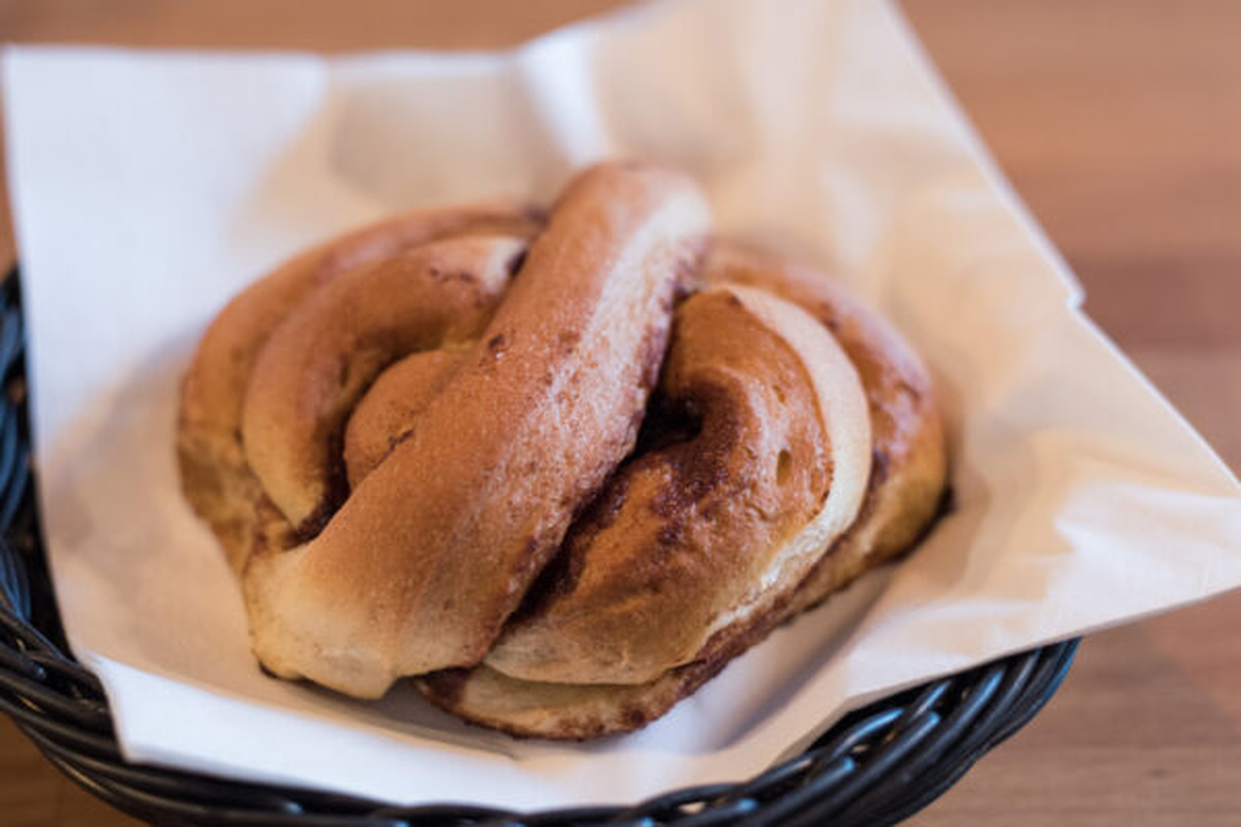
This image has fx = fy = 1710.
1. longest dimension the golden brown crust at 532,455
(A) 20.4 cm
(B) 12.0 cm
(B)
